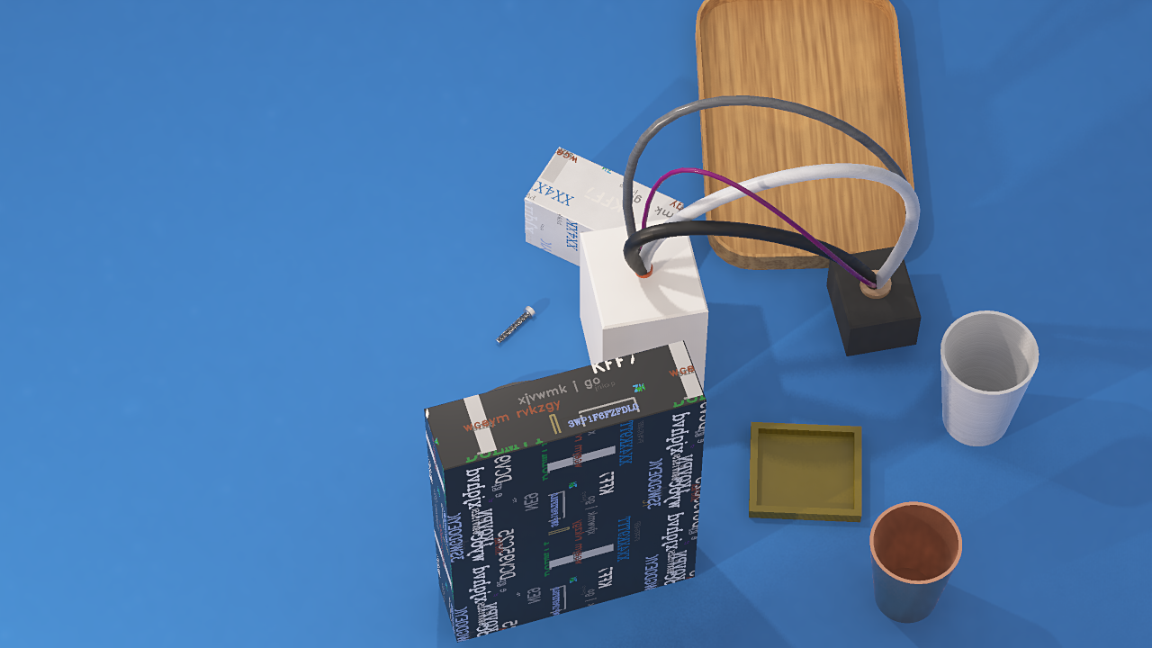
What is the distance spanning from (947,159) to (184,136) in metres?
0.705

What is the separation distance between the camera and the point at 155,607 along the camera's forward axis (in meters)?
2.673

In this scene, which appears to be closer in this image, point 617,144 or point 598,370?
point 598,370

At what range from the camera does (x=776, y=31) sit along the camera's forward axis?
2.982 meters

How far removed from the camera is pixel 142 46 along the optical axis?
2978 millimetres

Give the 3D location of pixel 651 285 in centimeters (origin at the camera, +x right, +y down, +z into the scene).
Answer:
(6.4, -3.2, 267.3)

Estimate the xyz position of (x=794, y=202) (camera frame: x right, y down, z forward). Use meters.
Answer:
(0.199, -0.110, 2.881)

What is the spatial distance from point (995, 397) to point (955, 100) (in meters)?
0.395

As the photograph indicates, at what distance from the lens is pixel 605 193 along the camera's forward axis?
9.202 feet

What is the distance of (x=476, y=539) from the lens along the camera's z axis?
250.8 cm

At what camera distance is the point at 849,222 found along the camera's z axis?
287.0 centimetres

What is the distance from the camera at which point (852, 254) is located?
2.796m

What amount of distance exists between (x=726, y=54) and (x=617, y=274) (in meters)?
0.373

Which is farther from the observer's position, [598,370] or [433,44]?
[433,44]

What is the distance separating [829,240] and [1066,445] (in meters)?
0.289

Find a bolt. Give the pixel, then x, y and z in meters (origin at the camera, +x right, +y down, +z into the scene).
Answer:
[517, 324], at (-0.052, 0.000, 2.809)

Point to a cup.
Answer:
(913,559)

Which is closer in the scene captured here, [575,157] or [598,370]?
[598,370]

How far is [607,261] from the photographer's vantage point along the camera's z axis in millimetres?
2685
